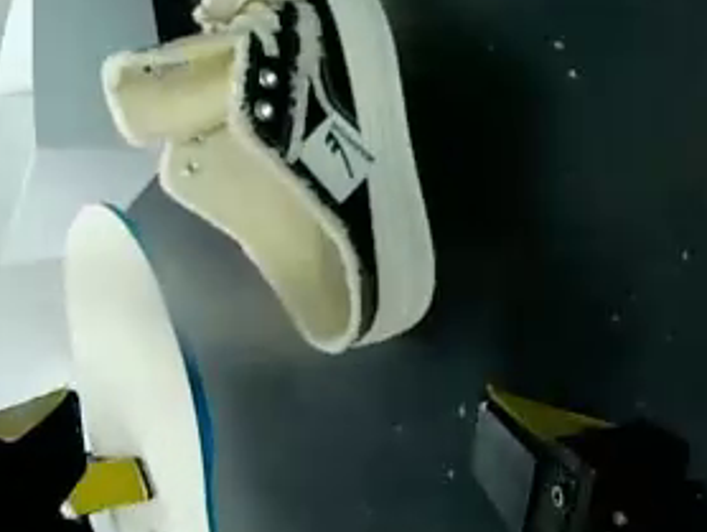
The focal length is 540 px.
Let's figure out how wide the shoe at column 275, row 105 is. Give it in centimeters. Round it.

18

